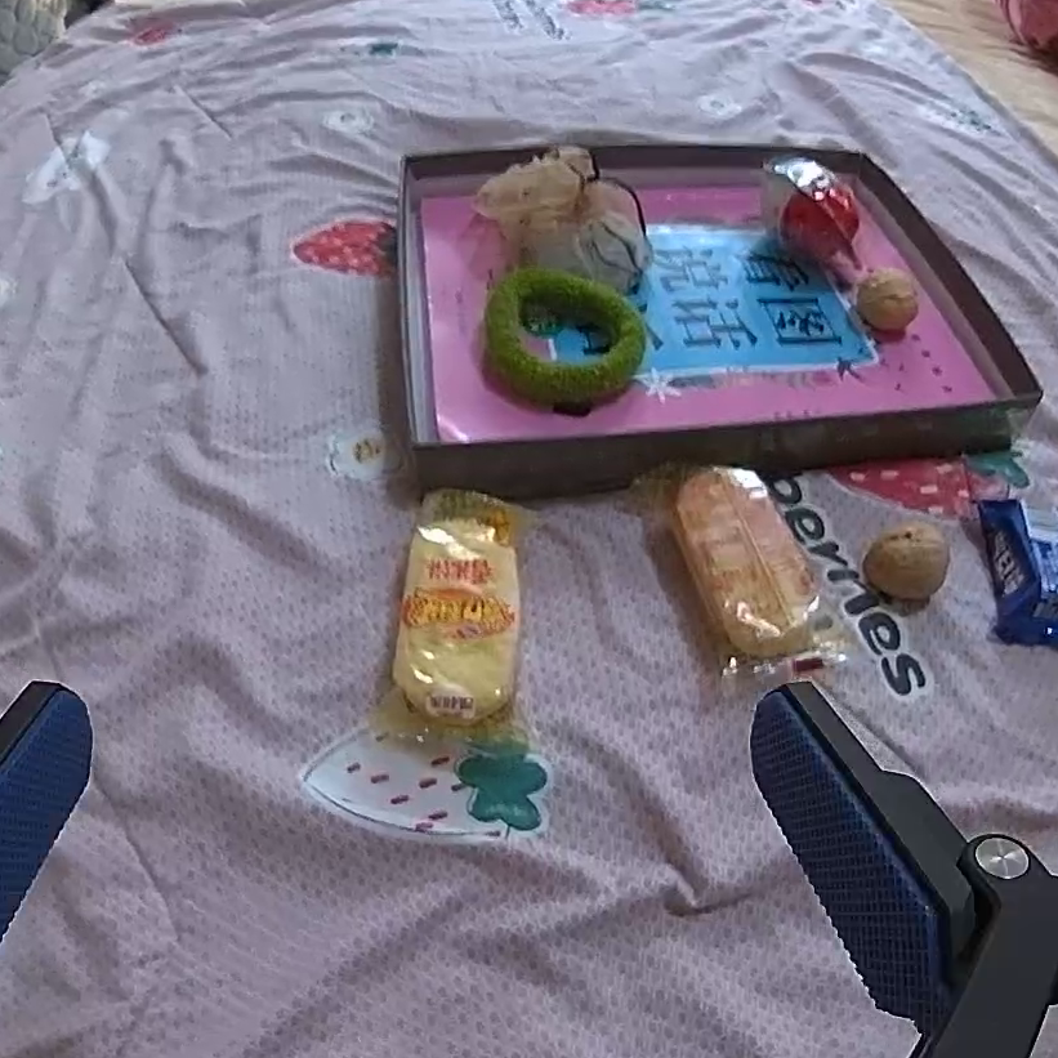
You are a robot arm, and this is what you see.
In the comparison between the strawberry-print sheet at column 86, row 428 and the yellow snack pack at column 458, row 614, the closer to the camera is the yellow snack pack.
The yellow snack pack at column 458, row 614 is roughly four centimetres across.
